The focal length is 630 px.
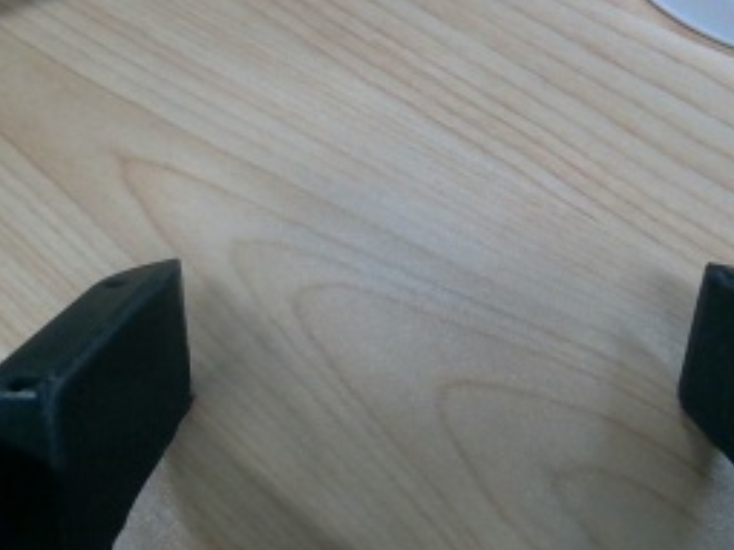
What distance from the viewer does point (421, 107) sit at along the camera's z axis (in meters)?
0.13

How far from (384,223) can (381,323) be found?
0.02m

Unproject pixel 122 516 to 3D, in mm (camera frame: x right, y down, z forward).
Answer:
(-28, 27, 71)

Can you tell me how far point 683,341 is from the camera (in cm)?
10.5

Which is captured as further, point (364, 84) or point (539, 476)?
point (364, 84)

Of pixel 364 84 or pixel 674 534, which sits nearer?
pixel 674 534

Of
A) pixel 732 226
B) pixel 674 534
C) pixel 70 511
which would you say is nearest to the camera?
pixel 70 511

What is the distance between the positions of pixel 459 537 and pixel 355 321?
0.04 m

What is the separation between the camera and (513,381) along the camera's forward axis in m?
0.10

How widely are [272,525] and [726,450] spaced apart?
0.216 feet

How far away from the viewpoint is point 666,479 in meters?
0.10

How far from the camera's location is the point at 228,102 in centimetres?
13.0

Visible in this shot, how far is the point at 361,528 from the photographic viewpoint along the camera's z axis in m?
0.09

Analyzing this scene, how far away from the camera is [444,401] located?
100 millimetres

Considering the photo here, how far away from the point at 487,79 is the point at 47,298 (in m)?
0.10

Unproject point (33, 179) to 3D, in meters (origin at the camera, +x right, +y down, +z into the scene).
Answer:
(-0.065, -0.019, 0.122)

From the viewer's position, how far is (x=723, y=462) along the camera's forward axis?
96mm

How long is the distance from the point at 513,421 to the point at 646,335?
0.092 ft

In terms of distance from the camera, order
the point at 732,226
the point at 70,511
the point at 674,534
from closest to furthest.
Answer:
the point at 70,511, the point at 674,534, the point at 732,226

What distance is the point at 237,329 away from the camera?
107 millimetres

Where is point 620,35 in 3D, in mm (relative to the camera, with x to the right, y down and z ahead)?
(56, -53, 138)

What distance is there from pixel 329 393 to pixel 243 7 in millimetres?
94

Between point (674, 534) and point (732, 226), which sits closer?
point (674, 534)
